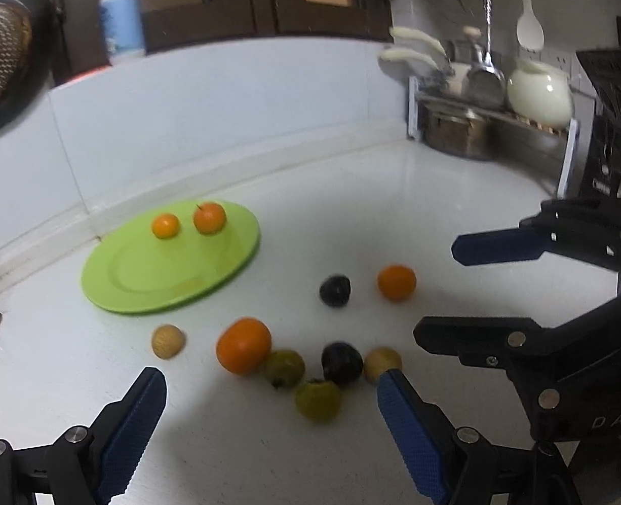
**Question:** Distance, the green plate seen at column 138, row 278 to the white worktop seen at column 250, row 491 (inches)? Reply in plain English.
**Answer:** Straight-line distance, the green plate seen at column 138, row 278 to the white worktop seen at column 250, row 491: 10.0in.

**Question:** What's the camera depth reading for the green plate seen at column 138, row 278 (inches)? Answer in a sentence.
**Answer:** Measured from the camera, the green plate seen at column 138, row 278 is 11.9in away.

**Question:** The spot at column 208, row 210 is it farther from camera than the white worktop seen at column 250, row 491? (yes/no)
**Answer:** Yes.

**Question:** If I'm looking through this camera, how far away is the spot at column 471, row 213 (inches)? Answer in a sentence.
**Answer:** In this image, the depth of the spot at column 471, row 213 is roughly 16.2in.

**Question:** ok so the spot at column 355, row 459 and the spot at column 256, row 27, which one is further away from the camera in this shot
Answer in a sentence.
**Answer:** Depth comparison of the spot at column 355, row 459 and the spot at column 256, row 27: the farther is the spot at column 256, row 27.

